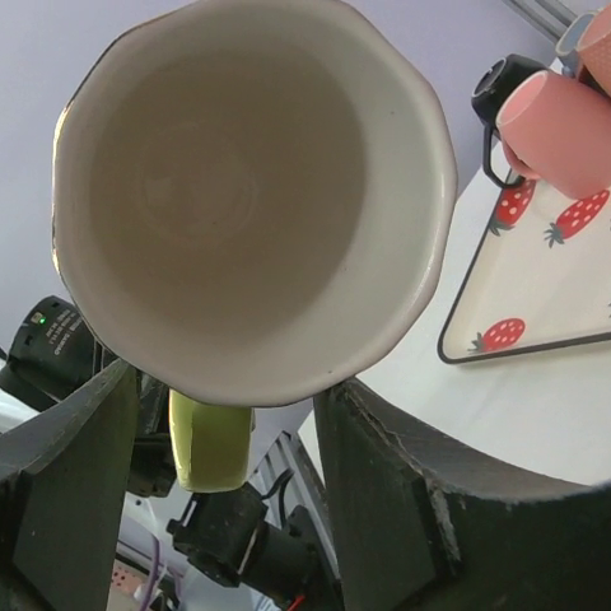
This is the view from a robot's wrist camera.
hmm, the strawberry-print tray seen at x=597, y=267... left of my hand or right? I'm going with right.
Tell me how much farther the gripper must advance to line up with the strawberry-print tray seen at x=597, y=267. I need it in cm. Looks like 22 cm.
